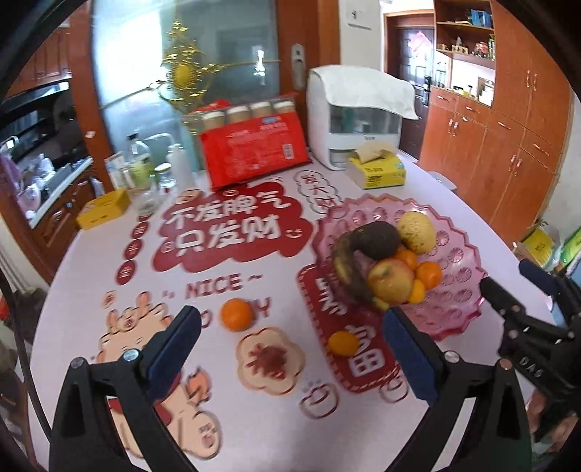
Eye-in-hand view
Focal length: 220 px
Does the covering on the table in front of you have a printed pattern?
Yes, it does
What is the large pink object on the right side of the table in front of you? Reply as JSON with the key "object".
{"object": "fruit bowl"}
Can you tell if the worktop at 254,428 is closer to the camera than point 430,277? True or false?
True
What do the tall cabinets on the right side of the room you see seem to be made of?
Brown wood
